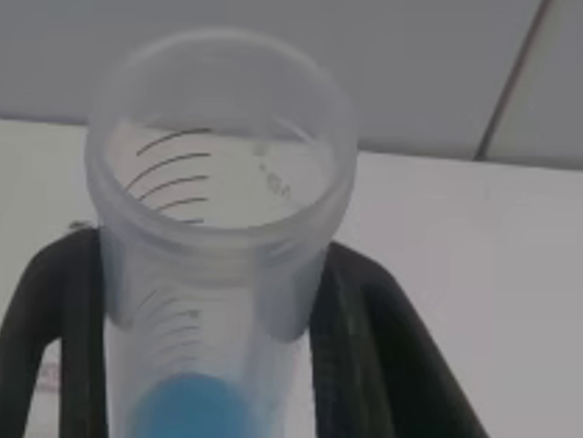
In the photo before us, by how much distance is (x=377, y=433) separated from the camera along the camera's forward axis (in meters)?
0.09

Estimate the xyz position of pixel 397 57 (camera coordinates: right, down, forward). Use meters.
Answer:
(0.041, -0.065, 0.393)

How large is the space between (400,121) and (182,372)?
1.015 feet

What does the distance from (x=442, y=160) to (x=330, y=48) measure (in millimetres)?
77

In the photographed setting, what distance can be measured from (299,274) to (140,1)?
0.28 metres

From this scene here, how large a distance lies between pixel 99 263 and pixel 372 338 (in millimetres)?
37

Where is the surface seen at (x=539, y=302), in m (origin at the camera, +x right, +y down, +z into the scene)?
(0.095, 0.034, 0.376)

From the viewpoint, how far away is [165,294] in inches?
4.36

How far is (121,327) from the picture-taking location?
12.0 cm

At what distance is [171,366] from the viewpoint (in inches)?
4.71

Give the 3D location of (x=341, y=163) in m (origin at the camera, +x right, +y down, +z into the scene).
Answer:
(0.006, -0.007, 0.114)

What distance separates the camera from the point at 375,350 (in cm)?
10.6

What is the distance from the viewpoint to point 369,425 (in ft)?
0.31

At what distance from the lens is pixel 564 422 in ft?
1.11

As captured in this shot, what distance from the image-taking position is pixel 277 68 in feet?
0.39

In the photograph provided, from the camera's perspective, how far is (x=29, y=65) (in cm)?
38.5
